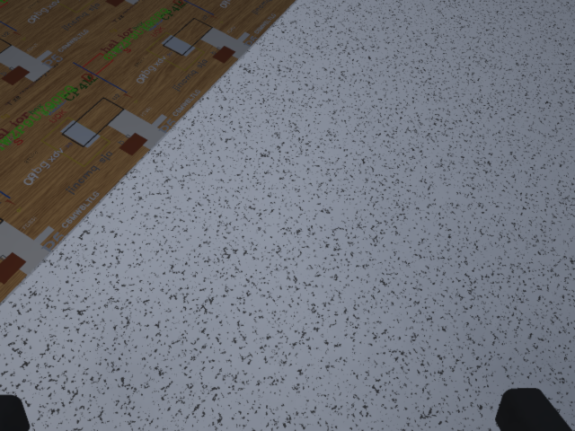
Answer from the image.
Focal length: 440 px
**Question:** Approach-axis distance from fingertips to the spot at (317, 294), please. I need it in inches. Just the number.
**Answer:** 2.0

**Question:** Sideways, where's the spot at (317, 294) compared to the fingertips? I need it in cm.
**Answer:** right: 1.6

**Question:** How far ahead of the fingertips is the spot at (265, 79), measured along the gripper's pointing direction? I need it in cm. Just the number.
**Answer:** 12.7

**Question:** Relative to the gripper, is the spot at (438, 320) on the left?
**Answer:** No

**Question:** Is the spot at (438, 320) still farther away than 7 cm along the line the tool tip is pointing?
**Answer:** No

